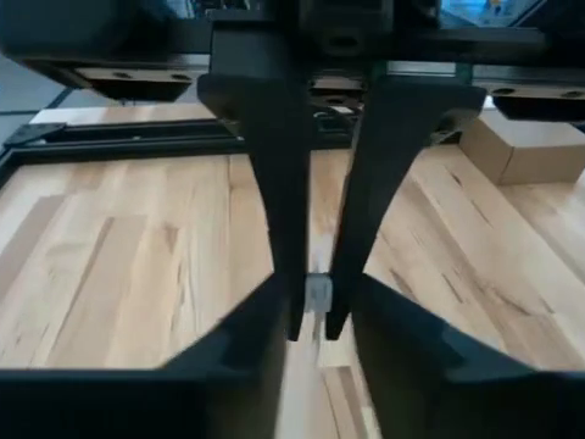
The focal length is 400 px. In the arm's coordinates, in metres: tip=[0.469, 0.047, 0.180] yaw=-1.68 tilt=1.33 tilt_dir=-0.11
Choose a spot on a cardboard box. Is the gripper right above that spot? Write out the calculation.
Cardboard box: at (523, 153)
Spot straight below the gripper: (323, 313)
Error right in the image ≈ 0.250 m
Error up in the image ≈ 0.327 m
Image right, in the arm's axes = (cos(yaw), sin(yaw)) = (cos(-1.68), sin(-1.68)) = (-0.109, -0.994)
Image up, in the arm's axes = (-sin(yaw), cos(yaw)) = (0.994, -0.109)
Move = error right · image right + error up · image up = 0.250 · (-0.109, -0.994) + 0.327 · (0.994, -0.109) = (0.298, -0.284) m
Goal = tip + move = (0.469, 0.047) + (0.298, -0.284) = (0.767, -0.237) m
Length of the move = √(0.298² + (-0.284)²) = 0.412 m
Lined up (within 0.02 m)? 0.412 ≥ 0.02, so no
